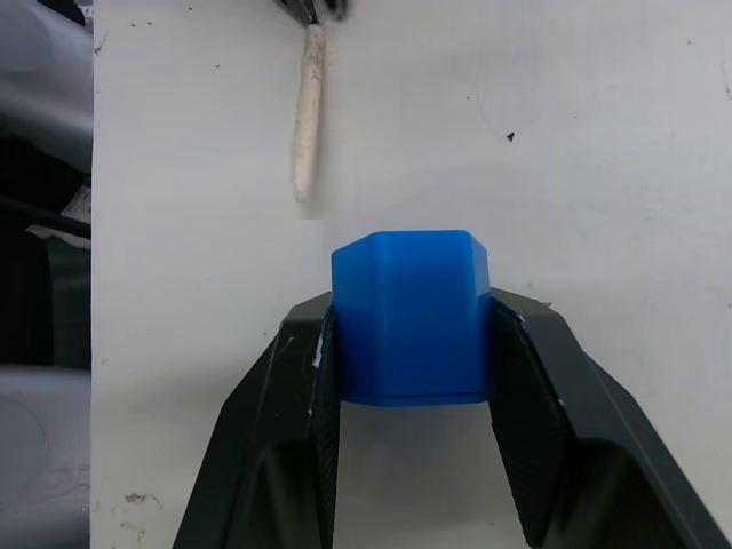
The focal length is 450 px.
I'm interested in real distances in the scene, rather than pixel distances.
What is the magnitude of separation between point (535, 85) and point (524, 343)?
3.25 inches

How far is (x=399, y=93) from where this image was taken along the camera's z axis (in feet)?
0.39

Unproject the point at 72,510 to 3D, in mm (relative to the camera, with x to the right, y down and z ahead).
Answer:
(-146, 119, 219)

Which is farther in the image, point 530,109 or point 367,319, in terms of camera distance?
point 530,109

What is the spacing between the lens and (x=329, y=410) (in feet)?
0.24

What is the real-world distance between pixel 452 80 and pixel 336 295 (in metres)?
0.07

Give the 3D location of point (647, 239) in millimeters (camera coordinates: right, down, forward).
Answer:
(70, -8, 110)

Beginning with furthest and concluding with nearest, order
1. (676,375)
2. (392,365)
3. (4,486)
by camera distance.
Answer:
1. (4,486)
2. (676,375)
3. (392,365)

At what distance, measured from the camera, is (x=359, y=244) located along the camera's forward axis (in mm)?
84

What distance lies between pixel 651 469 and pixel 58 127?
1.218 ft

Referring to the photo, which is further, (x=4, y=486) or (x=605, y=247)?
(x=4, y=486)

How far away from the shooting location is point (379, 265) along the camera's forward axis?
0.08m

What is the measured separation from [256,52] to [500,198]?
76 millimetres

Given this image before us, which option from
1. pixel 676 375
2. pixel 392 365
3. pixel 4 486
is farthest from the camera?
pixel 4 486

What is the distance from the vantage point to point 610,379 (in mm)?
65

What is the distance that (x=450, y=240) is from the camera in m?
0.08

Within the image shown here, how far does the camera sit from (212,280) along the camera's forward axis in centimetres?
10.5

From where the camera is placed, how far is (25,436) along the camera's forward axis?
0.710ft

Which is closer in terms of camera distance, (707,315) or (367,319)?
(367,319)

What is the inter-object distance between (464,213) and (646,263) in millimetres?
46

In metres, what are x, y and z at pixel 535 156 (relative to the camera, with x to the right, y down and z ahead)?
(0.044, -0.030, 0.115)

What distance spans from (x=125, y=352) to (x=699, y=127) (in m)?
0.15

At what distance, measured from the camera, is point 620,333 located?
0.10 m
